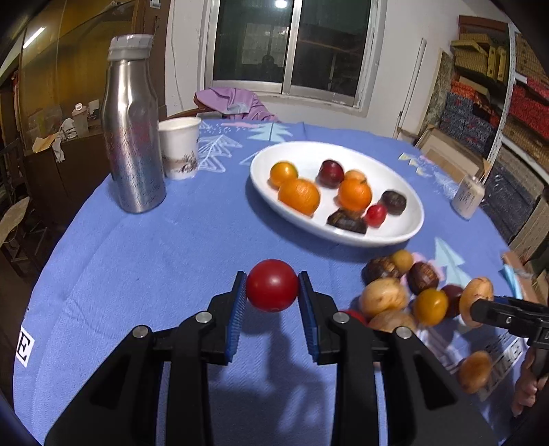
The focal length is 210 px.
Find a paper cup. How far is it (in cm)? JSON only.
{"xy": [178, 133], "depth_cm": 24.6}
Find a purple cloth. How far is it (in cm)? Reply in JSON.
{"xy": [239, 104], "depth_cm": 94.0}
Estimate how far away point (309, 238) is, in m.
0.232
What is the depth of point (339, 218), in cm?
21.0
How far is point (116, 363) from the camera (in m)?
0.046
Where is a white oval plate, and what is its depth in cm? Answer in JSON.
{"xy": [307, 155], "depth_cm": 35.9}
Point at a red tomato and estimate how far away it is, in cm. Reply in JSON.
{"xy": [271, 284], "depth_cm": 10.8}
